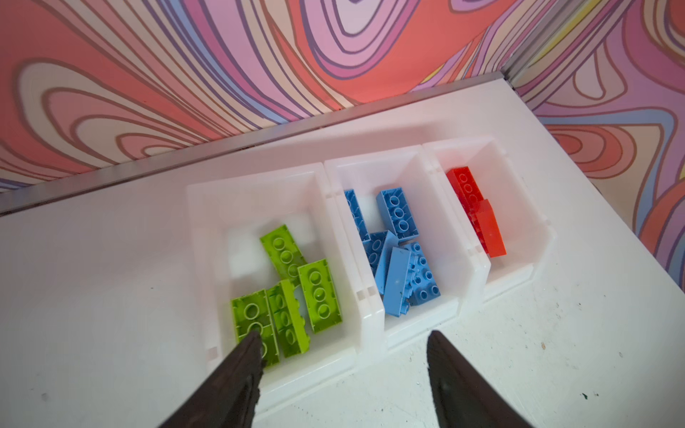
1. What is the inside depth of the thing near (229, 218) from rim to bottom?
about 3.0 inches
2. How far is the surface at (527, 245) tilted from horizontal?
about 87°
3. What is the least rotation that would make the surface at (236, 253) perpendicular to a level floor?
about 83°
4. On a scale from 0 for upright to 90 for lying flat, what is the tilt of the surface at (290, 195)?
about 3°
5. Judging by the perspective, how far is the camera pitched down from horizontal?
about 63°
